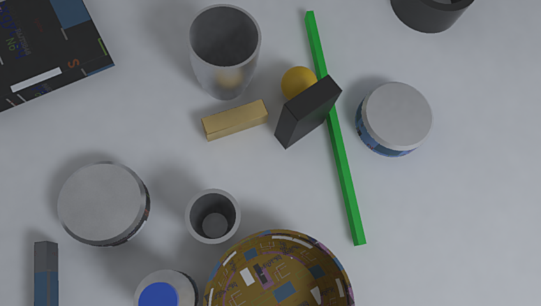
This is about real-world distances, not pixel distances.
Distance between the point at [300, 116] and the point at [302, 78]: 83 mm
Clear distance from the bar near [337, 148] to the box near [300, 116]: 5 mm
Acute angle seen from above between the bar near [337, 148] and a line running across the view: 80°
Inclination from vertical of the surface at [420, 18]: 0°
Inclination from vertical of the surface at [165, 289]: 90°
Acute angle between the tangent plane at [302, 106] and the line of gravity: 90°
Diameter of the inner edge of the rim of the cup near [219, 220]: 42 mm
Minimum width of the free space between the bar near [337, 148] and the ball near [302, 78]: 8 mm
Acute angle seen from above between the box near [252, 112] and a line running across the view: 22°
